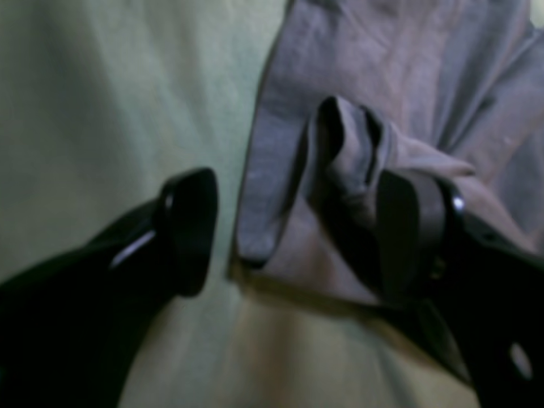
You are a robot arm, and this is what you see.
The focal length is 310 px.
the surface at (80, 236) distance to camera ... 0.144 metres.
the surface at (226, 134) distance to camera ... 0.167 metres.
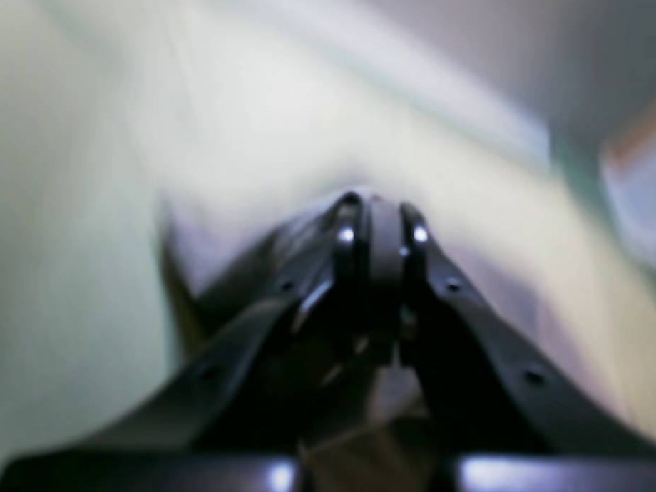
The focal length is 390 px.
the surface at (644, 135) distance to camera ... 0.550 metres.
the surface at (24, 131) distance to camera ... 0.284 metres.
